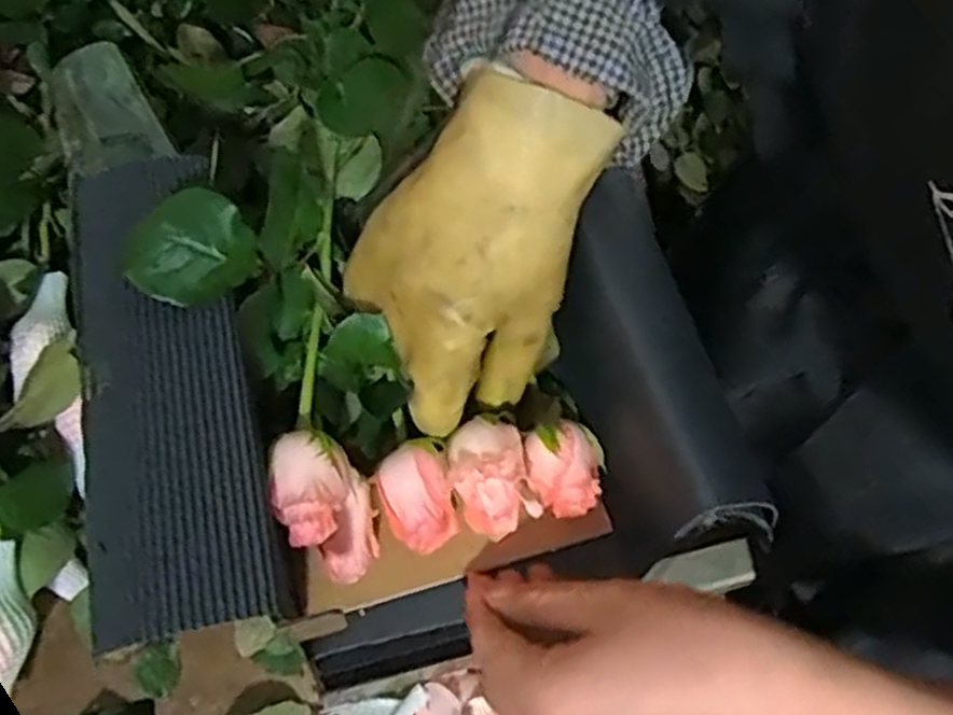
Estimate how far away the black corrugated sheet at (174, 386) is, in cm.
33.9
